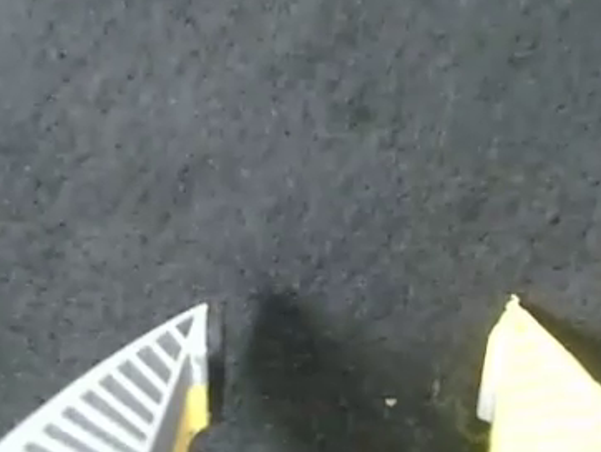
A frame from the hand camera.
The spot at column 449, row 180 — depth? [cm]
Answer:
12.2 cm
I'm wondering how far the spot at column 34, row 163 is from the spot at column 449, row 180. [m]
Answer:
0.073 m
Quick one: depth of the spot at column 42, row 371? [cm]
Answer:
14.0 cm
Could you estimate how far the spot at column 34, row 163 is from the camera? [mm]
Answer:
134 mm
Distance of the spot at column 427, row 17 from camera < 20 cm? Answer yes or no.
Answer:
yes
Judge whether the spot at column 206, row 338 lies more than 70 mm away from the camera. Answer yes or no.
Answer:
yes
